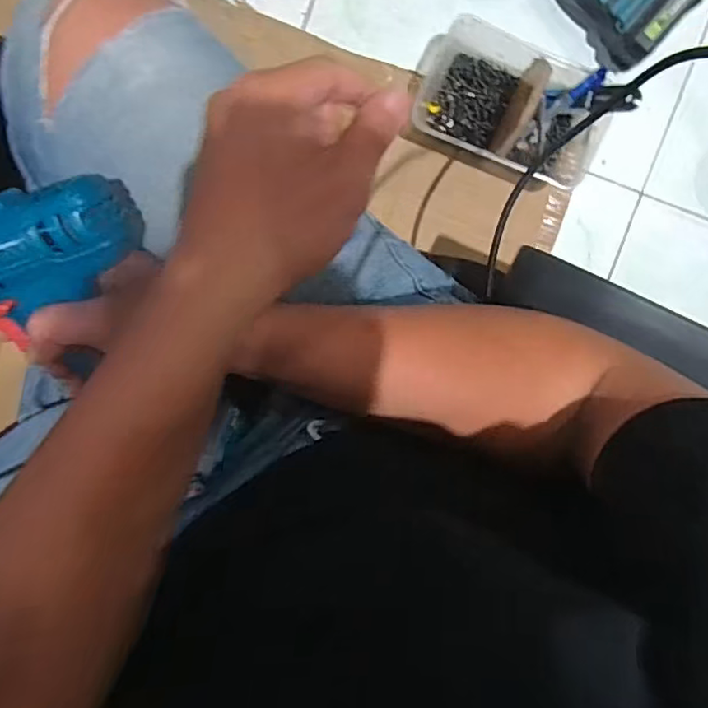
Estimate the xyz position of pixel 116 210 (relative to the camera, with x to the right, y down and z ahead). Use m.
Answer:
(-0.133, -0.087, 0.367)

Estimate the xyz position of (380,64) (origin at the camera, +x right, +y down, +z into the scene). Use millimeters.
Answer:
(30, -306, 599)

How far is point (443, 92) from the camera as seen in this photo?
0.580 meters

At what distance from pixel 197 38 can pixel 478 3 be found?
12.66 inches

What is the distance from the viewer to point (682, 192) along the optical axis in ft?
2.022

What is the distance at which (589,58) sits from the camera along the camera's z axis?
57.3 centimetres

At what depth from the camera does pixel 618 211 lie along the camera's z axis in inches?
24.73

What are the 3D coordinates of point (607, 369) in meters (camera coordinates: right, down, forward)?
(0.139, 0.006, 0.320)

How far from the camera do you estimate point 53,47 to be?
0.419 metres

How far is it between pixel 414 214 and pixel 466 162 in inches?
3.10

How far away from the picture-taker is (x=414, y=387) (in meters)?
0.362

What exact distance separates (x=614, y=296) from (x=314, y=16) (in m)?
0.436

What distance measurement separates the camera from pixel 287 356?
0.383 meters

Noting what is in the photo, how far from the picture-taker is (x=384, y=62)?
60.0cm

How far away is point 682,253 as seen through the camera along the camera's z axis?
0.637 meters

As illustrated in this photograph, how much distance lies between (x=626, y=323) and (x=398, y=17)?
1.368 feet
